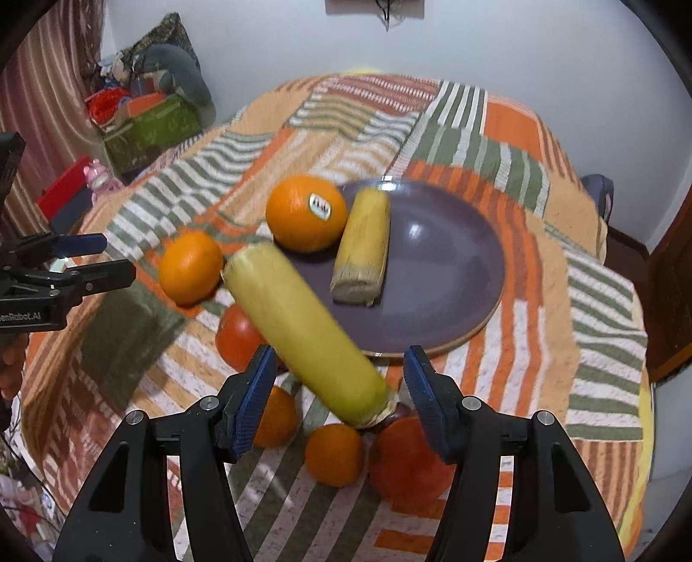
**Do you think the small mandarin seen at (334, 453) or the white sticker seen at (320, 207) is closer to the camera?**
The small mandarin.

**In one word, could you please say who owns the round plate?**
Unknown.

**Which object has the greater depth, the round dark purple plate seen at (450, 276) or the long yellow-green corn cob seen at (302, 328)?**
The round dark purple plate.

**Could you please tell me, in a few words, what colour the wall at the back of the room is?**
Pale bluish grey.

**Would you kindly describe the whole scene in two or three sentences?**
A surface covered with a striped, patchwork-like cloth holds a round plate, several orange and red round fruits or vegetables, and two long yellowish items that look like corn cobs. Black gripper jaws with blue tips reach in from the bottom, and another similar device is visible at the left. A plain wall, a curtain and some assorted belongings can be seen in the background.

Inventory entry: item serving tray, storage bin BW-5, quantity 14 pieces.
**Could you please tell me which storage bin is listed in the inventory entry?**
The storage bin listed is BW-5.

